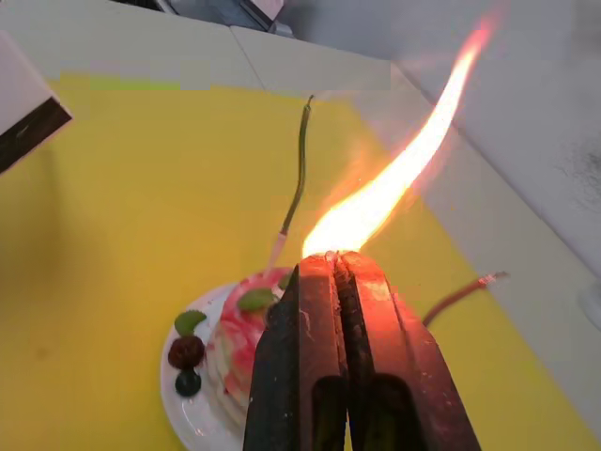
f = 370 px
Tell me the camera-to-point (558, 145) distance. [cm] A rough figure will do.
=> About 56 cm
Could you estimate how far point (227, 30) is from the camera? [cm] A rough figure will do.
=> About 59 cm
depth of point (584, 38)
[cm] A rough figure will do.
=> About 52 cm
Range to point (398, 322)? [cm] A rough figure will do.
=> About 7 cm
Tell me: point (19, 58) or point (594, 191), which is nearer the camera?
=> Point (19, 58)
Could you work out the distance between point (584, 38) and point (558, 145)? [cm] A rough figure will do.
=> About 15 cm
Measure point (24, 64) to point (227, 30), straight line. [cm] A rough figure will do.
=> About 52 cm
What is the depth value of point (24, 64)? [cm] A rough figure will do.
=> About 14 cm
